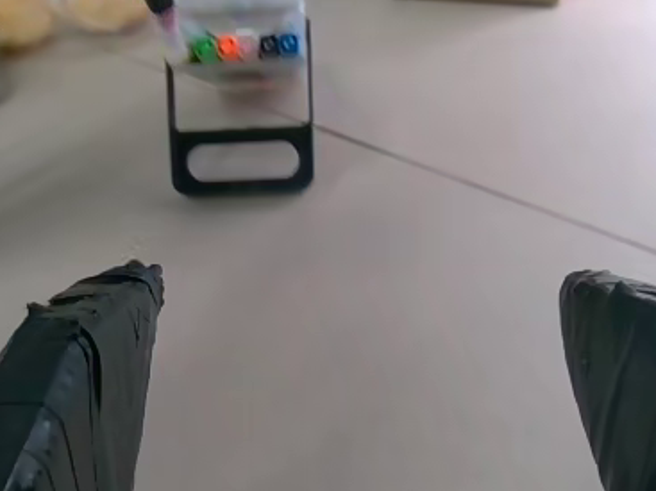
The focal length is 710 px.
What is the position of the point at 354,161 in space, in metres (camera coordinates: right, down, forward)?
(0.014, -0.046, 0.389)

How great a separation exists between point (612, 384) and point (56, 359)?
64 millimetres

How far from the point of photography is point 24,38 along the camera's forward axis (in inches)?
18.68

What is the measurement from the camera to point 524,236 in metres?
0.336

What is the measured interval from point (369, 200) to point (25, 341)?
0.300m

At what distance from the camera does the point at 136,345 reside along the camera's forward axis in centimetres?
8.9

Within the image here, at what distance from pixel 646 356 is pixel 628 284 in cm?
1.2

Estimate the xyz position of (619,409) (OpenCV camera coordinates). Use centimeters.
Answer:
(3.4, 1.9, 8.5)

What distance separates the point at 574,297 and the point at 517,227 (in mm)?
246

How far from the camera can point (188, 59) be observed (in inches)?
13.44

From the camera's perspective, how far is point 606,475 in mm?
88

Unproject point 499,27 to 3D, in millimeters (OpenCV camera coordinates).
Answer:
(122, -155, 507)

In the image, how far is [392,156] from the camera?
0.393 meters

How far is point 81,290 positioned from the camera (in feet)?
0.285

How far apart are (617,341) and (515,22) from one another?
471 millimetres

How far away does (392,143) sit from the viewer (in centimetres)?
39.9

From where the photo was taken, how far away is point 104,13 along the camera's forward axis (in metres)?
0.502
